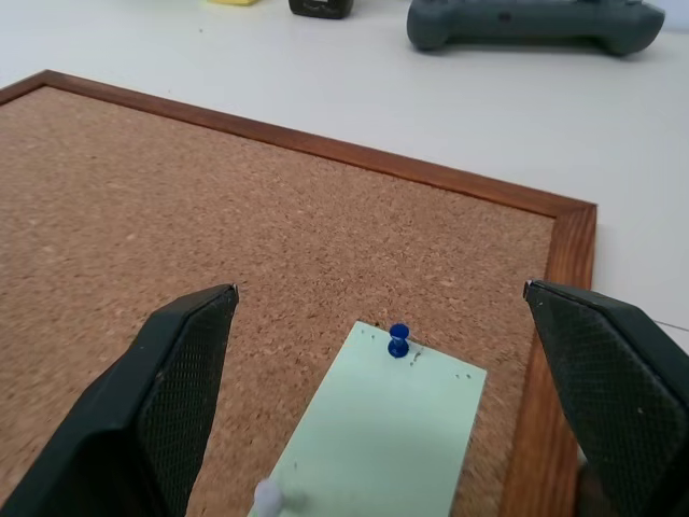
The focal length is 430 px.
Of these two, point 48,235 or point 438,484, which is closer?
point 438,484

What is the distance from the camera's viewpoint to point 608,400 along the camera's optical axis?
0.072 meters

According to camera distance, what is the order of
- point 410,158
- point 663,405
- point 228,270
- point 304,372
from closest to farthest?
1. point 663,405
2. point 304,372
3. point 228,270
4. point 410,158

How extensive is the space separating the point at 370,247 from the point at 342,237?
0.014 meters

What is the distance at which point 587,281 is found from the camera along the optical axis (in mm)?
173

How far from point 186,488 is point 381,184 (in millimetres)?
176

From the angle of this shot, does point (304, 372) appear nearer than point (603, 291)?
Yes

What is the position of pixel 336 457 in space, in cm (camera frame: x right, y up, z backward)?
(-0.1, -6.0, -12.7)

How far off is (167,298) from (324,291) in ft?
0.207

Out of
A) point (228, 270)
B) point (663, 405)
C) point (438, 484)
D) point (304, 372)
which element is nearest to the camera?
point (663, 405)

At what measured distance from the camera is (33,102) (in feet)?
0.943

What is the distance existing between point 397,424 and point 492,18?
36.0 cm

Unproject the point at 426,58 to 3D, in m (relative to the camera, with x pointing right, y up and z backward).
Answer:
(0.075, 0.175, -0.369)

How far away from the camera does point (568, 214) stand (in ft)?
0.664

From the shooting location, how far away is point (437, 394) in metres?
0.141

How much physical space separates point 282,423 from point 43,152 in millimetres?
222

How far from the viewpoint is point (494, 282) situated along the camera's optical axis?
0.575ft

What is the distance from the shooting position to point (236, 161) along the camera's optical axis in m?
0.237

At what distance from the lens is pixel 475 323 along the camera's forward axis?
16.1cm

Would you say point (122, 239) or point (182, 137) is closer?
point (122, 239)

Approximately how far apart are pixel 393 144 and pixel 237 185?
0.347 ft

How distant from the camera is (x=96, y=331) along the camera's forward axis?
15.8 cm

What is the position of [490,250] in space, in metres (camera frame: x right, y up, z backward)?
(0.067, 0.004, -0.188)
